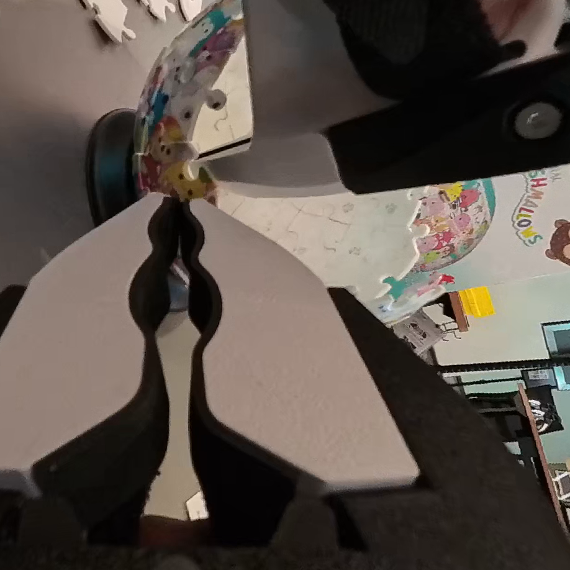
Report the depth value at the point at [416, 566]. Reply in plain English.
Maybe 2.4 inches.

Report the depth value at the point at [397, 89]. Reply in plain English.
Maybe 3.8 inches.

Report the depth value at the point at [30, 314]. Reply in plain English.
Maybe 3.2 inches.

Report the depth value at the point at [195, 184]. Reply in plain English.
Maybe 5.5 inches.

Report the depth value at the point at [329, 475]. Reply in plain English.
Maybe 2.7 inches.

